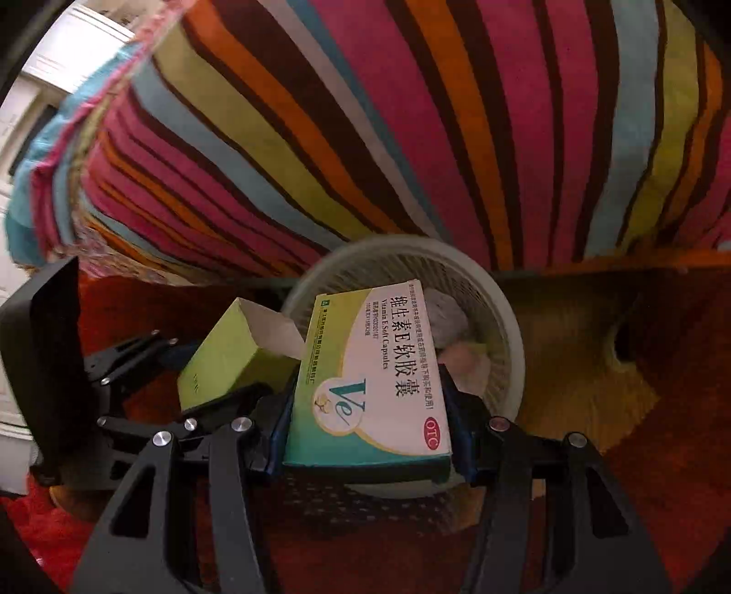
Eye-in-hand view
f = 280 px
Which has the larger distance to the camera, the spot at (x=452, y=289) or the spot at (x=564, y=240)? spot at (x=452, y=289)
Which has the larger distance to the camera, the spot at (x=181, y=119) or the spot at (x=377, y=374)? spot at (x=181, y=119)
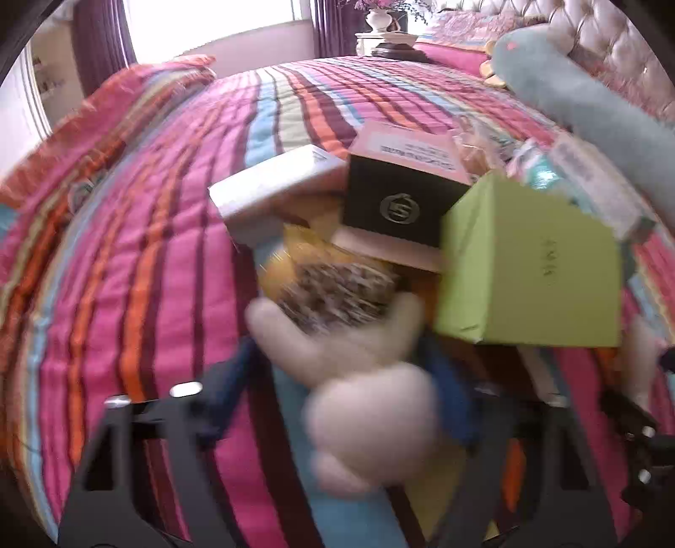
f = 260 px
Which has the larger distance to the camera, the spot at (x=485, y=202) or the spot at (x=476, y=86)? spot at (x=476, y=86)
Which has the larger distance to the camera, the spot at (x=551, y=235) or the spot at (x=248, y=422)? spot at (x=248, y=422)
